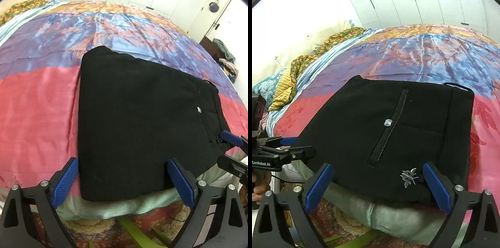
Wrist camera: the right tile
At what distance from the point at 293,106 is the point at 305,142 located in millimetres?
444

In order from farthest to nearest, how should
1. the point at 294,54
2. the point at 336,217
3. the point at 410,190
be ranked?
the point at 294,54 > the point at 336,217 > the point at 410,190

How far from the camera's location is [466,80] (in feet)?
0.704

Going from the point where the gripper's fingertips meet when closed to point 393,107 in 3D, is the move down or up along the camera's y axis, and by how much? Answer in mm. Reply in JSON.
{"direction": "up", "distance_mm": 68}

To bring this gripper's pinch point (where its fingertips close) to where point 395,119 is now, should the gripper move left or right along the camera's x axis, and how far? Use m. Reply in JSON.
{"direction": "right", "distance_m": 0.024}

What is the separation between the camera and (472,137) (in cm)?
13.3

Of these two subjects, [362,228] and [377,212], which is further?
[362,228]

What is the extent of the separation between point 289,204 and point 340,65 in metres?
0.672

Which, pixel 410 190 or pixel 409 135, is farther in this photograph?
pixel 409 135

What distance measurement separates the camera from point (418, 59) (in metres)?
0.346

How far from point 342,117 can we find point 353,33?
144.3 centimetres

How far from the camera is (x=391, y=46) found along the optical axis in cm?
52.9

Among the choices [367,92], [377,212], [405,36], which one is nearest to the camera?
[377,212]

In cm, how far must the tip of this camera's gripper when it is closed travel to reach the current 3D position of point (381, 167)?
0.8

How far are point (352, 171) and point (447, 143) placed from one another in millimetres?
112

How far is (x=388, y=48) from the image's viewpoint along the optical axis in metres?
0.513

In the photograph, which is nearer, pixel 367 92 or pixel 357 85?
pixel 367 92

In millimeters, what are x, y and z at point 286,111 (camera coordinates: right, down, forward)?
(-491, -77, 503)

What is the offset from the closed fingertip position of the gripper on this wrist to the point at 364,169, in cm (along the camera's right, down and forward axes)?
(-1.5, 0.7, -0.3)

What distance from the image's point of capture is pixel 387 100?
0.594ft

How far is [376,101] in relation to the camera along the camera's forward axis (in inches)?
7.38

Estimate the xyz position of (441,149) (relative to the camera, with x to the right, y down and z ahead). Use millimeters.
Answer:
(71, 26, 110)

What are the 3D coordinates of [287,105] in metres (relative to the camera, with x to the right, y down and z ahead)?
(-0.538, -0.120, 0.563)

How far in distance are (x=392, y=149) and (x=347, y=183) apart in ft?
0.211

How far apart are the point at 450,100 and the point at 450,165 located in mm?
94

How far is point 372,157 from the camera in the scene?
0.130m

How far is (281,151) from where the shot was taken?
0.391 feet
